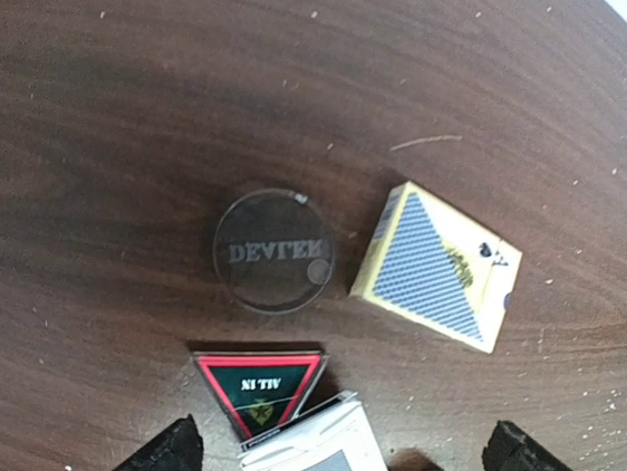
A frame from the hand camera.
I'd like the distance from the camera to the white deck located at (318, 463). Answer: approximately 150 millimeters
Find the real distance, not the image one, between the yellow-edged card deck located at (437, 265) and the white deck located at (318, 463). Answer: approximately 117 millimeters
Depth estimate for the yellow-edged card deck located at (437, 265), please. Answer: approximately 190 millimeters
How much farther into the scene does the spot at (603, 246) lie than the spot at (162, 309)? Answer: approximately 92 millimeters
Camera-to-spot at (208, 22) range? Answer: approximately 191 millimeters
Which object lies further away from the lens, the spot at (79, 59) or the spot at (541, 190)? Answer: the spot at (541, 190)
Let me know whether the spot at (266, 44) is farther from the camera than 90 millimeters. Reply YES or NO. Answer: YES
